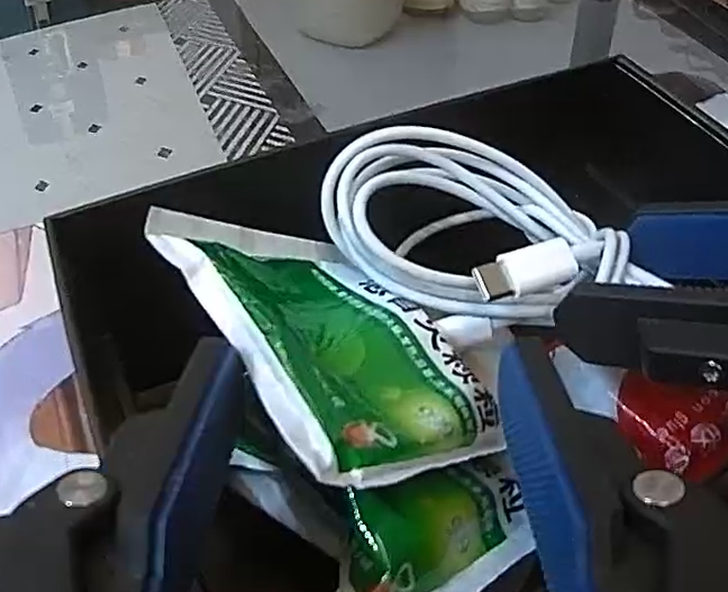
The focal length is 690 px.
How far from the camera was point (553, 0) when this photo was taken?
1.408 ft

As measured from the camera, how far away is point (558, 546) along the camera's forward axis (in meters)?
0.084

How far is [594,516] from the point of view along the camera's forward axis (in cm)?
7.9

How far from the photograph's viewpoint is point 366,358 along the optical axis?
139 mm

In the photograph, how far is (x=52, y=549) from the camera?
70mm

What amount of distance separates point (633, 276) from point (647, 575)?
95 mm

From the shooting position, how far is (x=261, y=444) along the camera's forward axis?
0.130m

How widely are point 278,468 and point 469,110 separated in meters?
0.114

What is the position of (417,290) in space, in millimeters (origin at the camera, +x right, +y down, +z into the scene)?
(12, -1, 154)

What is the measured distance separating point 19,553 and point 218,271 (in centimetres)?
7.7

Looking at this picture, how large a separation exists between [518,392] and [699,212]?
74mm

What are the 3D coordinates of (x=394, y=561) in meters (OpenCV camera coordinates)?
(0.005, 0.048, 0.118)

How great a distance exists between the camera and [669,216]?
15.3 cm

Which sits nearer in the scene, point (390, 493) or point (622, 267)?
point (390, 493)

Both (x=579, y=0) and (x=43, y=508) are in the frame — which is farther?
(x=579, y=0)

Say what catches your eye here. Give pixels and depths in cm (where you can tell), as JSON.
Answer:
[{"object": "black box", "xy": [109, 285], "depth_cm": 16.2}, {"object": "cable", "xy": [446, 218]}]

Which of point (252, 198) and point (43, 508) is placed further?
point (252, 198)

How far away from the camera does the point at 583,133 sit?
0.210 meters
